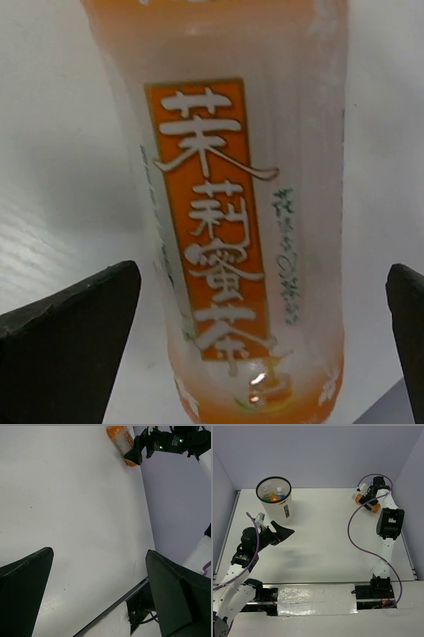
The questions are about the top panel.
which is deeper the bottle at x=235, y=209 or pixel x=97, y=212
Pixel x=97, y=212
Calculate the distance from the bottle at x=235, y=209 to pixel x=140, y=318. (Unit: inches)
Roughly 4.0 inches
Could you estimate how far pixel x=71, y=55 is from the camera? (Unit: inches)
Roughly 5.4 inches
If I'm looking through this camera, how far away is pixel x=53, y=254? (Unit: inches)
Roughly 6.6 inches
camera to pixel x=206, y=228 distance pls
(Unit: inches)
Roughly 4.2 inches
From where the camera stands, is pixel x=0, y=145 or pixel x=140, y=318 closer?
Pixel x=0, y=145
